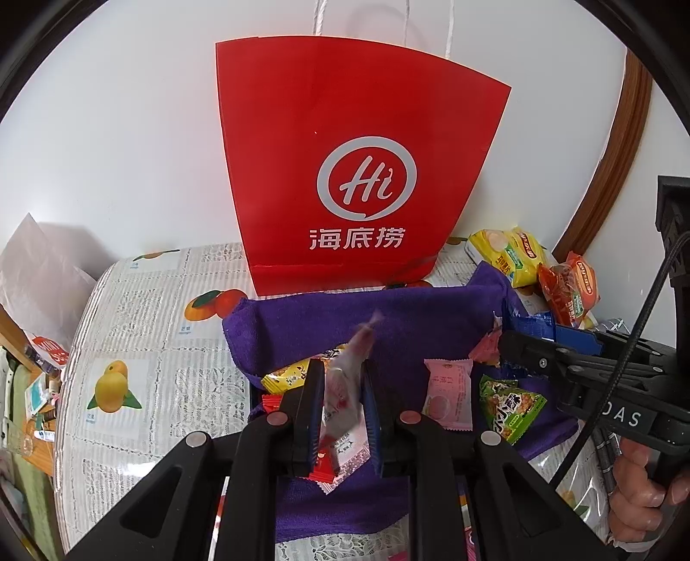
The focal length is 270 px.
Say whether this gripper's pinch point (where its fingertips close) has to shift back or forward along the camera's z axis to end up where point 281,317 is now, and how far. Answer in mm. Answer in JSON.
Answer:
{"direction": "forward", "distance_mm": 129}

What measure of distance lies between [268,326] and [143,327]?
17.1cm

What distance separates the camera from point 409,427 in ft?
0.24

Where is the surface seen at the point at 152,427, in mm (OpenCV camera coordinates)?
(-185, 125, 189)

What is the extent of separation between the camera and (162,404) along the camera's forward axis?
0.678ft

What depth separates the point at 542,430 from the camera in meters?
0.19

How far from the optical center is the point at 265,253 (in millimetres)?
257

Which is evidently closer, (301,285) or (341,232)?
(341,232)

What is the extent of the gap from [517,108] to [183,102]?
0.45 meters

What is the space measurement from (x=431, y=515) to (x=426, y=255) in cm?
28.7

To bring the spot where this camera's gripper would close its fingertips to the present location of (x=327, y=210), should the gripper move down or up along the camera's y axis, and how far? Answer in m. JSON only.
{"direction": "up", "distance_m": 0.113}

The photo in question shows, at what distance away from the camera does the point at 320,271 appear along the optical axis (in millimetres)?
290

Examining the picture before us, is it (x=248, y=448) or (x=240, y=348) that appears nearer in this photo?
(x=248, y=448)

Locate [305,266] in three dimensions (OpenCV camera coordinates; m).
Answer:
(-0.038, -0.037, 0.280)

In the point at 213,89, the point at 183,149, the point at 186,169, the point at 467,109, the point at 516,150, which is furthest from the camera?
the point at 516,150

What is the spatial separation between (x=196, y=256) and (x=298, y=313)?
0.20m

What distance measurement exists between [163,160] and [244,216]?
177mm

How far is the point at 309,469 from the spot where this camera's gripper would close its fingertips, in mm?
68

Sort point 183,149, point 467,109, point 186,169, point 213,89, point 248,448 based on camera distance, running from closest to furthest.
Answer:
point 248,448 → point 467,109 → point 213,89 → point 183,149 → point 186,169

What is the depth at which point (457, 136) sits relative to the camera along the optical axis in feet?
0.56

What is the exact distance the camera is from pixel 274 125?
15.0 cm

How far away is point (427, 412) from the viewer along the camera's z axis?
0.22m

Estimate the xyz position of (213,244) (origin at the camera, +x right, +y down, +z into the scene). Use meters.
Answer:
(-0.191, -0.085, 0.361)

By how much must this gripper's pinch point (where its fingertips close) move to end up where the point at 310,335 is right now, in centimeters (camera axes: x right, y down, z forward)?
(-3.1, 0.1, 13.5)

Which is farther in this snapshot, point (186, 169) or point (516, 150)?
point (516, 150)

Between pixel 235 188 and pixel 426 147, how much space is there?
0.515 ft

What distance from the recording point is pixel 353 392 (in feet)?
0.43
